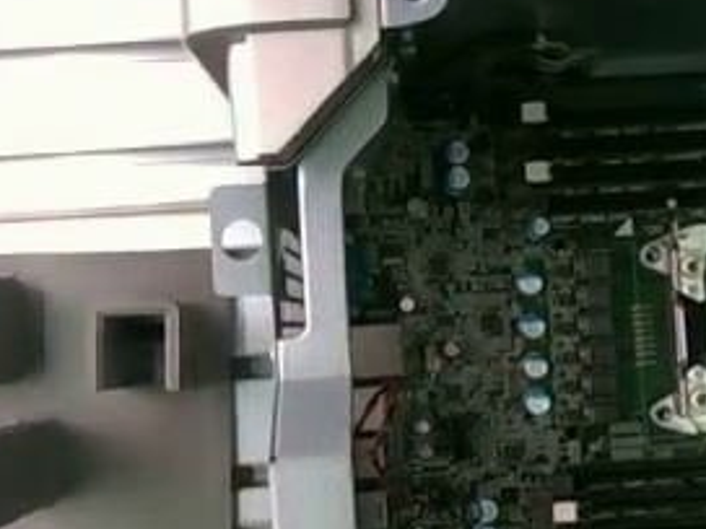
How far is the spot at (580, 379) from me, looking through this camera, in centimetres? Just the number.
35.5
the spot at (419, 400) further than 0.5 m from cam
no
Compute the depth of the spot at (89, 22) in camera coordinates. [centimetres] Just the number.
39.2
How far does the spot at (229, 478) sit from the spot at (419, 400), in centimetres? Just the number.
7.6
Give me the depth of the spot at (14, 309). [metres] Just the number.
0.376
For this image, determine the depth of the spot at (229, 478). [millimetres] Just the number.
374
